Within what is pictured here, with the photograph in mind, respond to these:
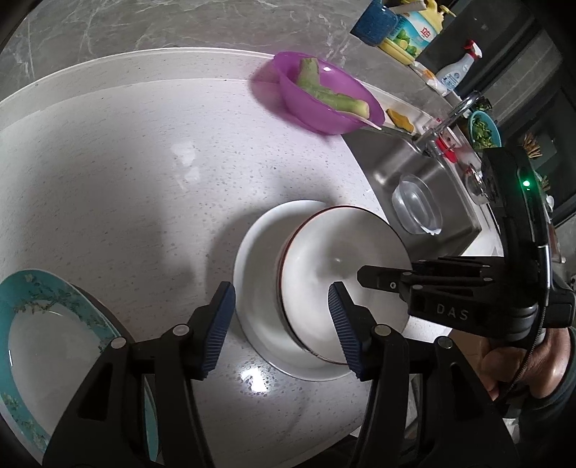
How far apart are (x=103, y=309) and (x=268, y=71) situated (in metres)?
0.43

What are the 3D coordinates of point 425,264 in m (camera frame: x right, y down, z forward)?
(0.129, 0.029, 0.168)

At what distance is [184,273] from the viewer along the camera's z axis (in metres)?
0.17

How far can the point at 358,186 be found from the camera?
0.32 m

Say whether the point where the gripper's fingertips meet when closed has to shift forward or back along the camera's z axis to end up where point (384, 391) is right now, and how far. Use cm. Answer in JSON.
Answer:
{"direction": "back", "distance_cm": 8.5}

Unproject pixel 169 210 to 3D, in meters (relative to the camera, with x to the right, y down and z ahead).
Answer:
(-0.105, -0.020, 0.189)

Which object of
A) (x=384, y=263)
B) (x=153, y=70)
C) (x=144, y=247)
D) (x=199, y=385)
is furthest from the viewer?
(x=153, y=70)

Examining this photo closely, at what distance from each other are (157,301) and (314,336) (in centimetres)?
13.3

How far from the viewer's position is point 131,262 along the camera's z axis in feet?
0.51

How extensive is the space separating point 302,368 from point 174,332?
13.3 cm

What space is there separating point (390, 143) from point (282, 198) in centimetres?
55.0

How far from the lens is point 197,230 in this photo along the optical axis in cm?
19.4

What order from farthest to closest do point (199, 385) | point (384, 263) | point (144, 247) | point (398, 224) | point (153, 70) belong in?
point (398, 224), point (153, 70), point (384, 263), point (144, 247), point (199, 385)

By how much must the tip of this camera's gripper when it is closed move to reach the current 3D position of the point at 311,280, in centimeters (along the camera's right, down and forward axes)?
(2.7, 0.8, 6.3)

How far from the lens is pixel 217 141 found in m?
0.25

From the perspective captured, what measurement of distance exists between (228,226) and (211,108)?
0.18 metres

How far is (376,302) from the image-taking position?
7.60 inches

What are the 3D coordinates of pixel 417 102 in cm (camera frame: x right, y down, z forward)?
(47.5, -44.9, 57.2)

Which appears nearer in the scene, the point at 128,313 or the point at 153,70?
the point at 128,313

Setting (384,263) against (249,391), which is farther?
(384,263)

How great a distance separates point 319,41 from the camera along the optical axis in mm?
305

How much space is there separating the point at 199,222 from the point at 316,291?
0.408ft

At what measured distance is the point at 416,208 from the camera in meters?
0.75

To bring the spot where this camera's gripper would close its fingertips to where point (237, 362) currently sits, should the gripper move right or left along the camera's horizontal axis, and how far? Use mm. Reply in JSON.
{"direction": "left", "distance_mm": 36}

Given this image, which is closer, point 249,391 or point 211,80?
point 249,391

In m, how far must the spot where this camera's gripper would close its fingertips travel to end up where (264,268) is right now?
0.06

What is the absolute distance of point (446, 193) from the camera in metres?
0.73
